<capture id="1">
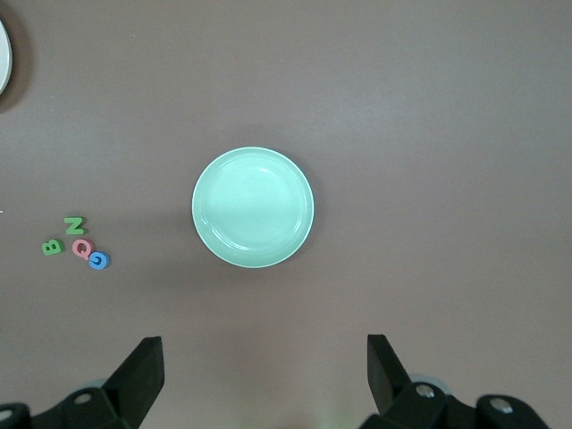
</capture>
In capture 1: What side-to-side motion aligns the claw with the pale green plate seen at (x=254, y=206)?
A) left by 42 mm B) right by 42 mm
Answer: A) left by 42 mm
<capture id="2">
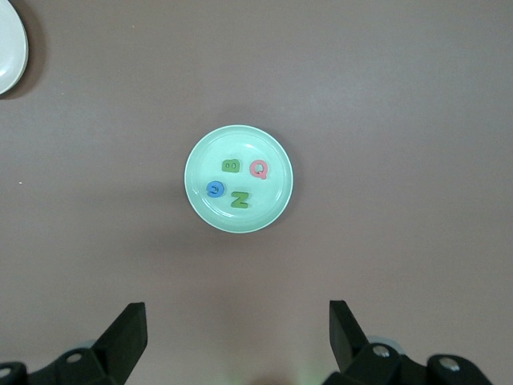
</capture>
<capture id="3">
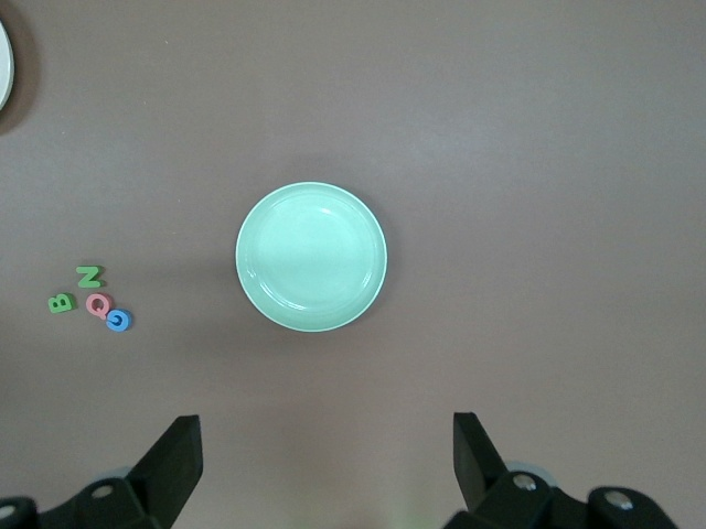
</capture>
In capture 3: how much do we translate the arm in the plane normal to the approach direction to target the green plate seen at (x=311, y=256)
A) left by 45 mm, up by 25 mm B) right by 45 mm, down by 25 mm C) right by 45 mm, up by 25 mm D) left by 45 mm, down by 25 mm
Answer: A) left by 45 mm, up by 25 mm
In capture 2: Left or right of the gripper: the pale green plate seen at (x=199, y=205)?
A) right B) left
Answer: B) left
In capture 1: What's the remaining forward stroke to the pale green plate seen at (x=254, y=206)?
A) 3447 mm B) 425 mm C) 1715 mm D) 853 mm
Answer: B) 425 mm
